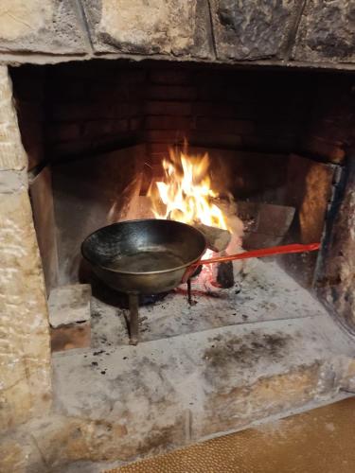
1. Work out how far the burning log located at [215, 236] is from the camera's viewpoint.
1.43 m.
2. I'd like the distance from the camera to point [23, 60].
0.88 m.
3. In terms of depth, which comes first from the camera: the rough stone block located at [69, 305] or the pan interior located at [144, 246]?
The rough stone block.
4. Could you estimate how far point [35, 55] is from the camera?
0.88 m.
